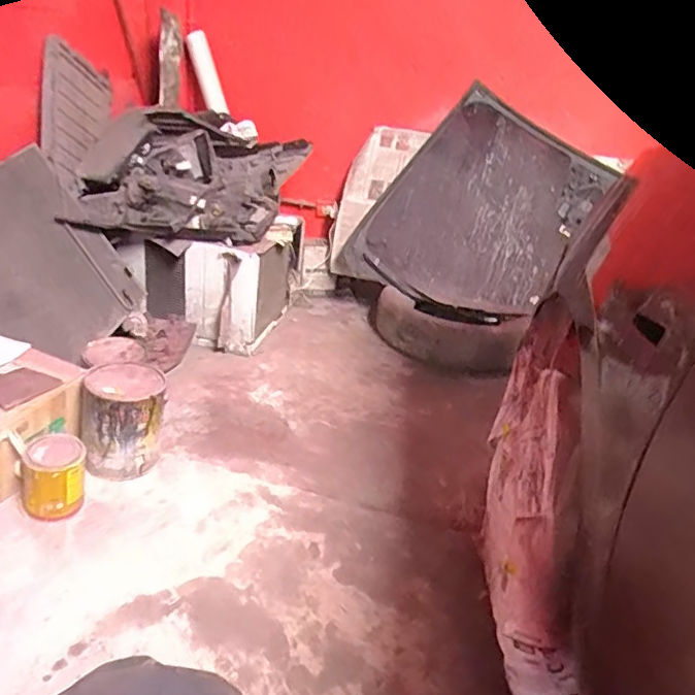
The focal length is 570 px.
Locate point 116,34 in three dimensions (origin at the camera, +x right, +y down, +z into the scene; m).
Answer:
(-0.507, -0.685, 1.257)

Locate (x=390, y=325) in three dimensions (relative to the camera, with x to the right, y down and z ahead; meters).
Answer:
(0.135, -0.070, 1.817)

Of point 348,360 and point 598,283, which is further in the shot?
point 348,360

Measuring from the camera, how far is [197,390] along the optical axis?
164.3 centimetres

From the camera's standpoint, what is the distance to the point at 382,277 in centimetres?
194.4

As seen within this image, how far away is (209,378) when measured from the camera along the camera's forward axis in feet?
5.534

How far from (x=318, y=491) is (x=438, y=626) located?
0.410 metres

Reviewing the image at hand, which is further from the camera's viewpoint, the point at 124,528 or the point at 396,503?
the point at 396,503

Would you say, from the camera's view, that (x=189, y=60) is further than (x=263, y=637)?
Yes

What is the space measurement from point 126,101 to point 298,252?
0.649m

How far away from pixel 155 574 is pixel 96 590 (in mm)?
96

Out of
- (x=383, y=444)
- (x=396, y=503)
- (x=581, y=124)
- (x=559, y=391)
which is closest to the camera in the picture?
(x=559, y=391)

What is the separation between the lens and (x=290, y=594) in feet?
3.446

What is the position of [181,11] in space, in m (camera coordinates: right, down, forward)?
(-0.377, -0.764, 1.307)

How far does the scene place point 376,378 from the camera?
1.752 metres

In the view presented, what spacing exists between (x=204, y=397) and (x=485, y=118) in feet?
3.730

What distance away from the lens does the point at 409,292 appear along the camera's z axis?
1970 mm

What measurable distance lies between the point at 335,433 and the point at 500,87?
116.8 cm

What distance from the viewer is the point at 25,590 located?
94.7cm

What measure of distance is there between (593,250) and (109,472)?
1001 mm

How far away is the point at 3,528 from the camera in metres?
1.009

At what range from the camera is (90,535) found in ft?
3.483

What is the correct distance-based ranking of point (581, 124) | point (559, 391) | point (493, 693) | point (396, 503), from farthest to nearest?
1. point (581, 124)
2. point (396, 503)
3. point (493, 693)
4. point (559, 391)
